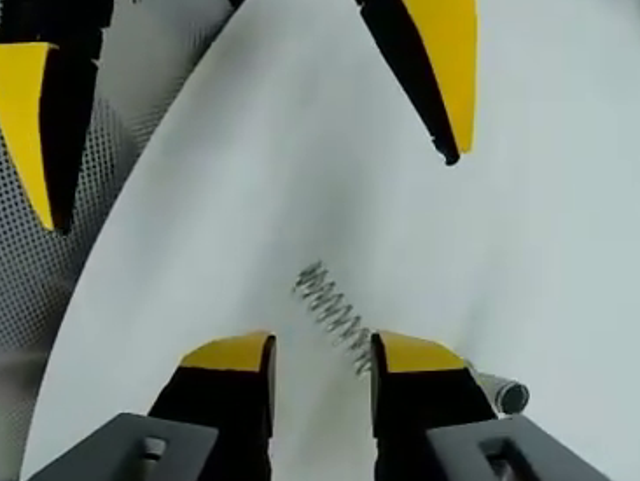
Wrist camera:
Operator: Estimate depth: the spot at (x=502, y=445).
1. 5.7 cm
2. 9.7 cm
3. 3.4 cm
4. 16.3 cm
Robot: 1
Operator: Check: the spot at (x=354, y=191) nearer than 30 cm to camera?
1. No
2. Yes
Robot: 2
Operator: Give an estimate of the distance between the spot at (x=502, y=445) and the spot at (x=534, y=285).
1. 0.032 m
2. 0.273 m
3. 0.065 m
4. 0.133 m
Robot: 4
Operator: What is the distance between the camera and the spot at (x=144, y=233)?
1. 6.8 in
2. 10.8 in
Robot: 1
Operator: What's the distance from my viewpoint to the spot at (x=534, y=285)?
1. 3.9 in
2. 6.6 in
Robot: 2
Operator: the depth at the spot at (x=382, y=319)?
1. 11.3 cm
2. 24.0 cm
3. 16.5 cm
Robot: 3
